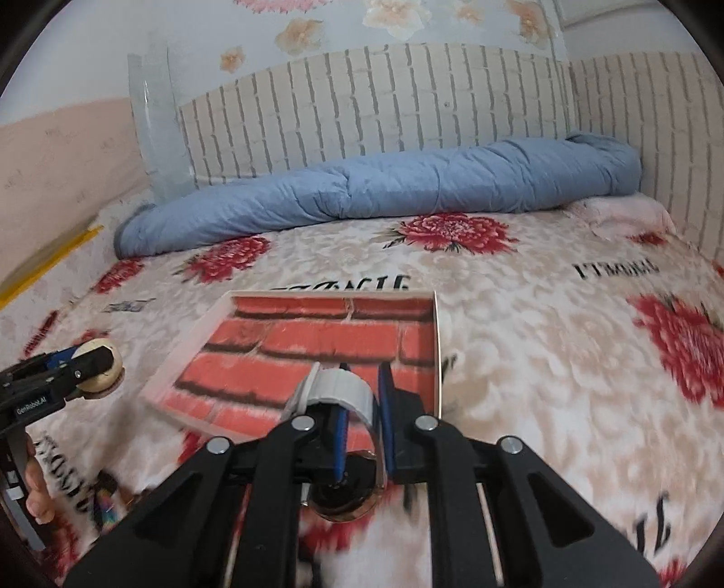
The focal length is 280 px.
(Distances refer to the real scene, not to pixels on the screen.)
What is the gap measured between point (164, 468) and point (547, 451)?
376 millimetres

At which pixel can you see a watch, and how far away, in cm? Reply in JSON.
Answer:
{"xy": [341, 393], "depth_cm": 9.3}

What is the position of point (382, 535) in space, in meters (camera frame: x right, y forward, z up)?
(0.015, 0.152, -0.180)

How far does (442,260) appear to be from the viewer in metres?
0.471

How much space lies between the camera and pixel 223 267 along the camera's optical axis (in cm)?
60.7

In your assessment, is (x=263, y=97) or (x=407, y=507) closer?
(x=407, y=507)

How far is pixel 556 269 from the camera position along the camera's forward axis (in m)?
0.407

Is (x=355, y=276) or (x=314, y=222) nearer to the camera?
(x=355, y=276)

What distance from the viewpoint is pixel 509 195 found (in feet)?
2.096

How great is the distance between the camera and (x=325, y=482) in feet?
0.207

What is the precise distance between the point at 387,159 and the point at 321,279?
1.719 ft

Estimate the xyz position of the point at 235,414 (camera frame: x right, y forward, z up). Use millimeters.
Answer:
(-138, 259, -127)

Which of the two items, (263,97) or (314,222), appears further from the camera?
(263,97)

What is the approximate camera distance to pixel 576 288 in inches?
13.91

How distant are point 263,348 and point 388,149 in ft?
3.182

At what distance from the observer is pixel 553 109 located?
803 millimetres

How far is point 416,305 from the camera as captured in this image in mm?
372

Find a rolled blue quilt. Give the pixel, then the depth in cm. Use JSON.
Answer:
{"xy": [384, 194], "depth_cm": 69.8}

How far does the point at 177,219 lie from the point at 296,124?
0.606 m
